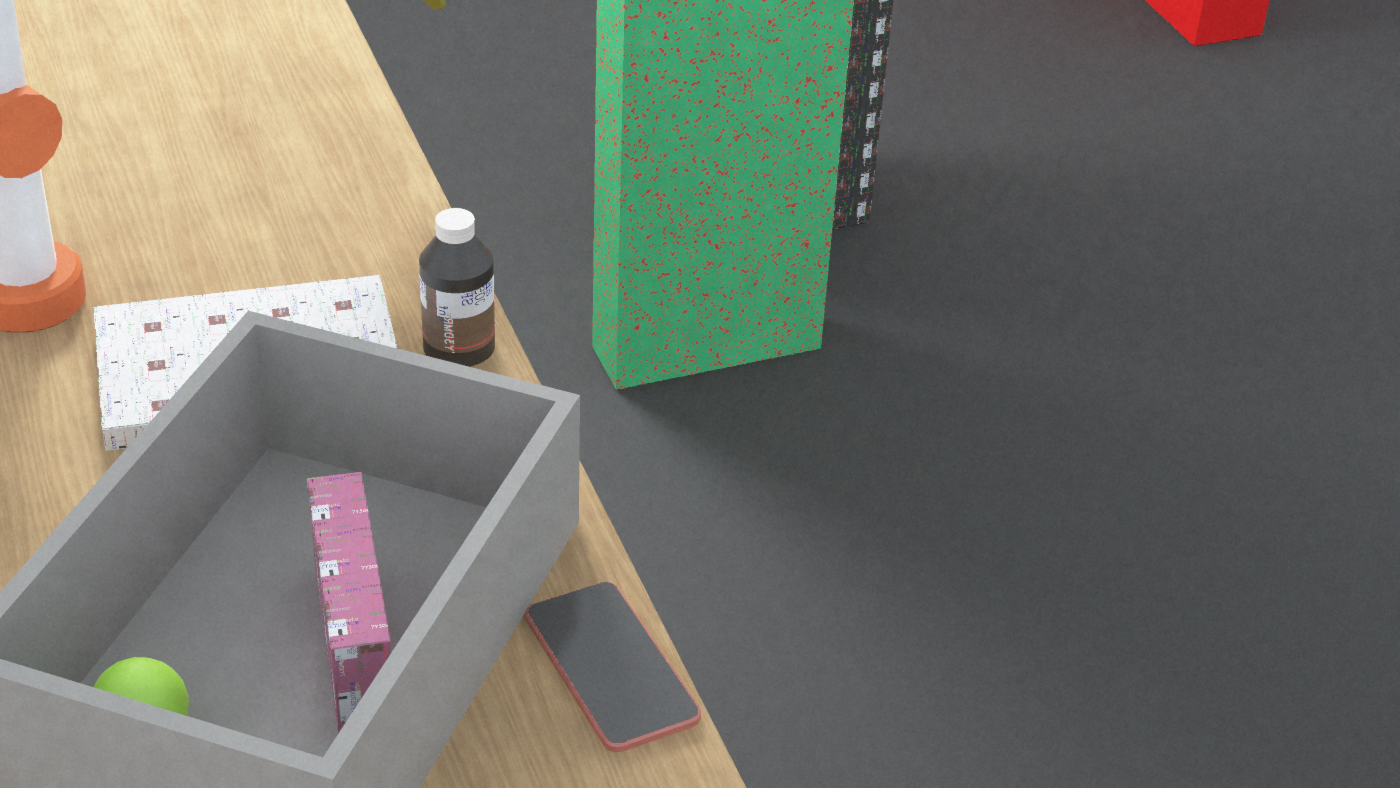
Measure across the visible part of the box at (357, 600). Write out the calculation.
Real size: about 4.0 cm
Opposite edges: (320, 606), (382, 597)
Apparent size = sqrt((382 - 320)^2 + (606 - 597)^2) = 63 px
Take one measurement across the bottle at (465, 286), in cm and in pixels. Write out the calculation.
Real size: about 5.7 cm
Opposite edges: (420, 288), (493, 286)
Apparent size = sqrt((493 - 420)^2 + (288 - 286)^2) = 73 px
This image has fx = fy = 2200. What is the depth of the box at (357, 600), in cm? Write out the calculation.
Distance = focal length * real size / apparent size = 2200 * 4.0 / 63 = 139.7 cm
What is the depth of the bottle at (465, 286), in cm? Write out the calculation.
Distance = focal length * real size / apparent size = 2200 * 5.7 / 73 = 171.8 cm
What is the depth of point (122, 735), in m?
1.30
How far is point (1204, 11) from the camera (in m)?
3.68
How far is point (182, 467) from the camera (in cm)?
153.4
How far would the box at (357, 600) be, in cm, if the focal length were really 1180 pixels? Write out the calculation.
Distance = focal length * real size / apparent size = 1180 * 4.0 / 63 = 74.9 cm
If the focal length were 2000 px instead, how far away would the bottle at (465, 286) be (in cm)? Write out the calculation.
Distance = focal length * real size / apparent size = 2000 * 5.7 / 73 = 156.2 cm
